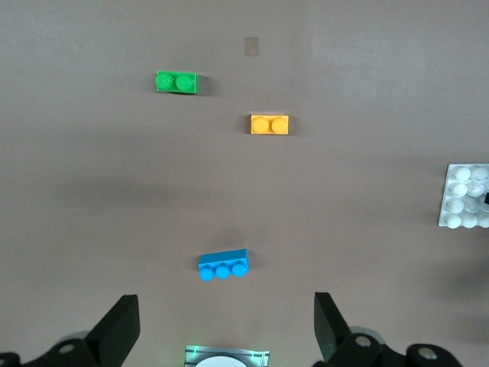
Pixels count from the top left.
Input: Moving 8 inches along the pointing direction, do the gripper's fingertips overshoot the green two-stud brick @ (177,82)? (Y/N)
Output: N.
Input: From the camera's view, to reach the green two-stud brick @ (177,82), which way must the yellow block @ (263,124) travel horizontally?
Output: Left.
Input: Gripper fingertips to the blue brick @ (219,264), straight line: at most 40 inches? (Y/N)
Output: Y.
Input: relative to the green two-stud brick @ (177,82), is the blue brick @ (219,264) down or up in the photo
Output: Down.
